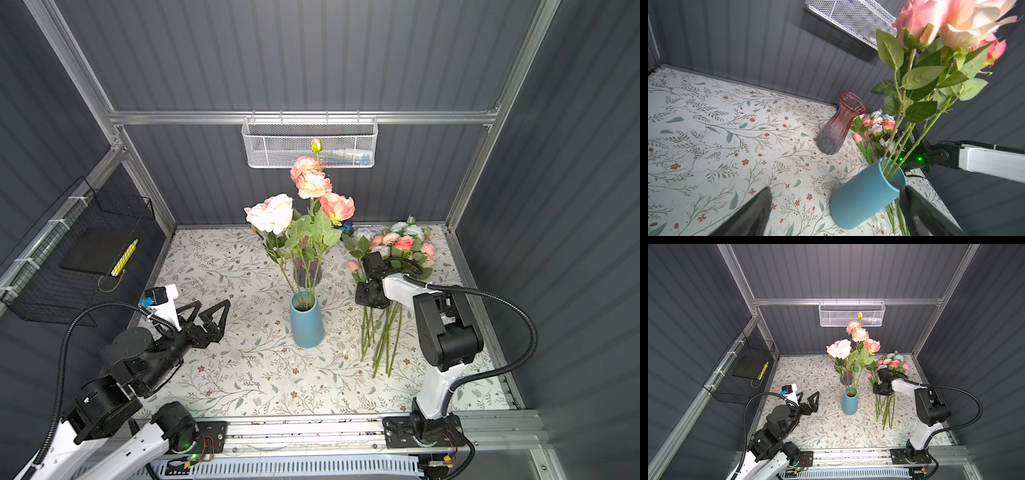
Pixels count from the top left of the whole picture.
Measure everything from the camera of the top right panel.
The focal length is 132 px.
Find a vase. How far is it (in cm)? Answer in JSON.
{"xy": [866, 193], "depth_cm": 28.0}
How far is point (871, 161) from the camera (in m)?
0.579
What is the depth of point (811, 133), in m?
0.545
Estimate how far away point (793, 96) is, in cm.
65.6
